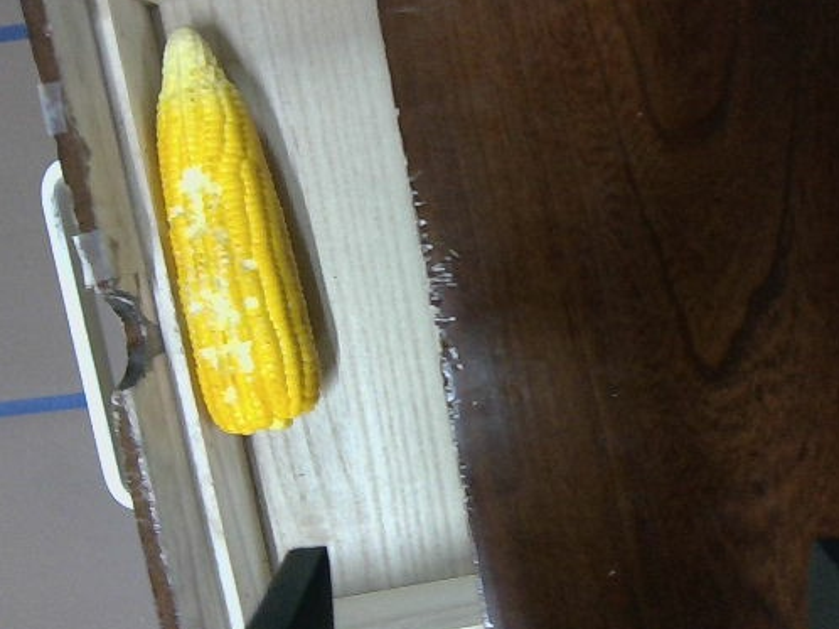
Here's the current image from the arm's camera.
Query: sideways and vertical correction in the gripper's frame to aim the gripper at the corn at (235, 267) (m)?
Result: Left 0.127 meters, up 0.043 meters
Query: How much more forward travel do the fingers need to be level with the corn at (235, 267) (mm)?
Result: ~175 millimeters
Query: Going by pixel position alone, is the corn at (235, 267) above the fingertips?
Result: Yes
